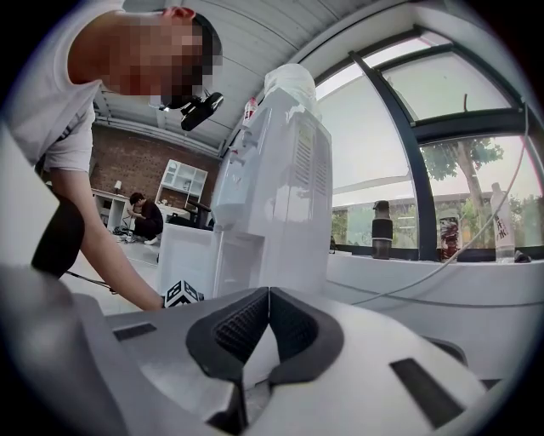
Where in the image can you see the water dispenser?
[272, 187]

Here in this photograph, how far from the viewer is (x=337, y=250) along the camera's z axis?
627mm

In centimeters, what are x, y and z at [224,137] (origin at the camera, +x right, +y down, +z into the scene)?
(-129.2, -226.7, 299.0)

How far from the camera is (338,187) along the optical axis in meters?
0.811

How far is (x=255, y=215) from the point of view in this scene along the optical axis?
8.83 inches

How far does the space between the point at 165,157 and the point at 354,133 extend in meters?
4.032

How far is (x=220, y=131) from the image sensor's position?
2.780 meters

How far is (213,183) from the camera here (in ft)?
10.935

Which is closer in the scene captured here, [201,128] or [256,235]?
[256,235]

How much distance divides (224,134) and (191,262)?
3.547 m

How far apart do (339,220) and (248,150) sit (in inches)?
34.13

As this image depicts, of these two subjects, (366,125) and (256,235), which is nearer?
(256,235)

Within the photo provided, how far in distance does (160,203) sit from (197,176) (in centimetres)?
114.2

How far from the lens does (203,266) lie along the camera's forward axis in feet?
1.553

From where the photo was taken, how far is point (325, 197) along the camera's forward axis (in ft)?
1.223

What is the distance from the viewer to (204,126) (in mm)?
2575

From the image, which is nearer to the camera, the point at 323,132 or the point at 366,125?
the point at 323,132

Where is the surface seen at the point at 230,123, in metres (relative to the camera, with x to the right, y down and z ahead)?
(-0.986, -2.317, 2.510)
